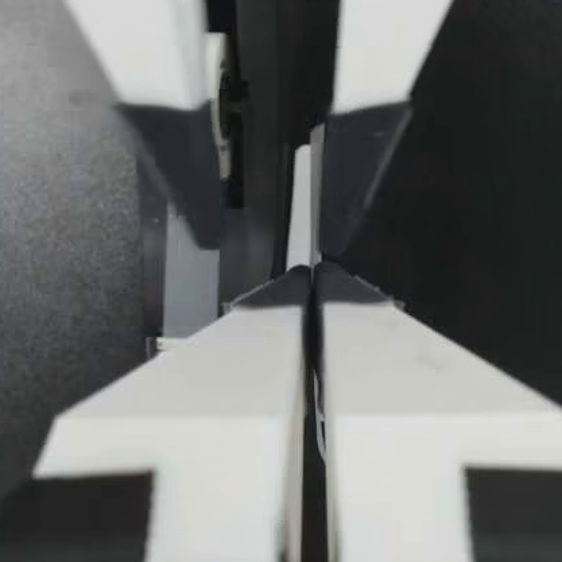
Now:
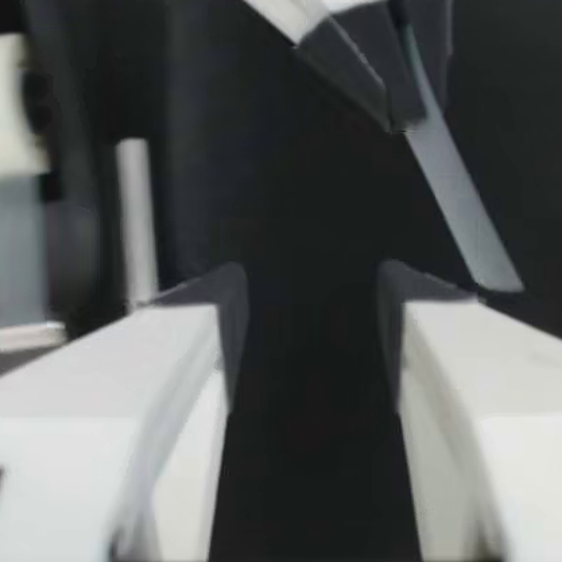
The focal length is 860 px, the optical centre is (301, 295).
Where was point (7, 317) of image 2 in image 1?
[172, 325]
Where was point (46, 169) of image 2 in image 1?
[229, 173]
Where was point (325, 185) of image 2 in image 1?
[498, 218]
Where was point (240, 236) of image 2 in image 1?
[401, 256]
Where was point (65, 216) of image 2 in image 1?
[243, 223]
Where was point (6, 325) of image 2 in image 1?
[172, 333]
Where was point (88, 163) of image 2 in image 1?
[270, 172]
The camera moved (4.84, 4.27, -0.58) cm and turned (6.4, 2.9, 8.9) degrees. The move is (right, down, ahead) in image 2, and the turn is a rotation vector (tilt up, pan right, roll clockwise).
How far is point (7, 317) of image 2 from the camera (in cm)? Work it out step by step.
In image 1: (172, 325)
Lens distortion: small
With the camera's turn undone = (172, 325) rotated by (-6.4, -2.9, -8.9) degrees = (139, 446)
Parallax in x = 139 - 7 = 132 px
Pixels from centre = 139 - 301 = -162 px
Depth = (focal length * move right - pixels from centre * move ahead) / parallax = (860 * 4.84 - (-162) * (-0.58)) / 132 = (4162.4 - 93.96) / 132 = 4068.44 / 132 = 30.8 cm
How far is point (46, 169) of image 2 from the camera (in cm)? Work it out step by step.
In image 1: (229, 173)
Lens distortion: small
With the camera's turn undone = (229, 173) rotated by (-6.4, -2.9, -8.9) degrees = (175, 285)
Parallax in x = 175 - 46 = 129 px
Pixels from centre = 175 - 301 = -126 px
Depth = (focal length * move right - pixels from centre * move ahead) / parallax = (860 * 4.84 - (-126) * (-0.58)) / 129 = (4162.4 - 73.08) / 129 = 4089.32 / 129 = 31.7 cm
